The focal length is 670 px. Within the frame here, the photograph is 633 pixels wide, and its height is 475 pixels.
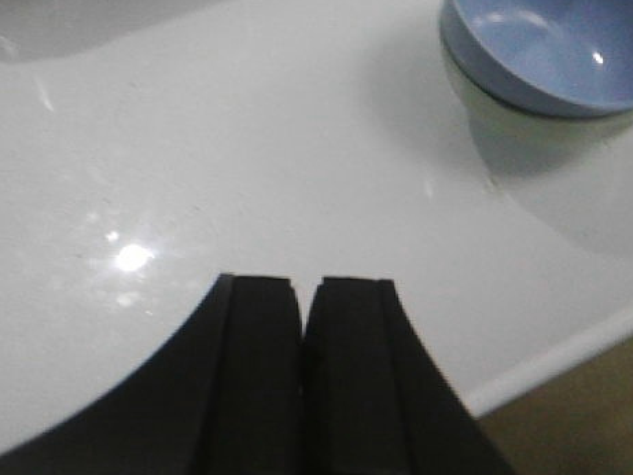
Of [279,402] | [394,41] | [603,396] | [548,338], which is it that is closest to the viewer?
[279,402]

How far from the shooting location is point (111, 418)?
76mm

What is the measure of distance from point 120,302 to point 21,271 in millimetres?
63

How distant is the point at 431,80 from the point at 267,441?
0.386 meters

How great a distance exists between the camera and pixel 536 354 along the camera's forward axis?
34.8cm

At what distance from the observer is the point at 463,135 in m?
0.412

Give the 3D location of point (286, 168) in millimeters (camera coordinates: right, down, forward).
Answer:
(-18, -42, 407)

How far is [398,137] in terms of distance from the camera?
41.4 centimetres

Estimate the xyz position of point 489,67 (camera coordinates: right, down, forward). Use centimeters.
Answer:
(8.7, -8.5, 33.4)

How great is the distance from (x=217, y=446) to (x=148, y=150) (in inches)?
14.28

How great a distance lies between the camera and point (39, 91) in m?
0.447

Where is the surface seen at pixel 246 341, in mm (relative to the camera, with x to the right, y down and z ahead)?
(-10, 14, 96)

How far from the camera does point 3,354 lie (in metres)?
0.360

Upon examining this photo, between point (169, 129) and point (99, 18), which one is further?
point (99, 18)

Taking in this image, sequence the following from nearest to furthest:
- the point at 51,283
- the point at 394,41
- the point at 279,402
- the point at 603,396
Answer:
the point at 279,402 < the point at 51,283 < the point at 394,41 < the point at 603,396

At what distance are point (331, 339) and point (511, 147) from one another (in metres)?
0.337

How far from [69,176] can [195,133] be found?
0.266 feet

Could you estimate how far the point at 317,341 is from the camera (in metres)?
0.101

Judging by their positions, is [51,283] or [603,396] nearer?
[51,283]

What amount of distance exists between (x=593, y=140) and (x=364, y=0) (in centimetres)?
20.2

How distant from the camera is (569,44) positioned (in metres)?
0.417

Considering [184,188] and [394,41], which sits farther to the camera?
[394,41]

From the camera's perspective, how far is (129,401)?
0.079 m
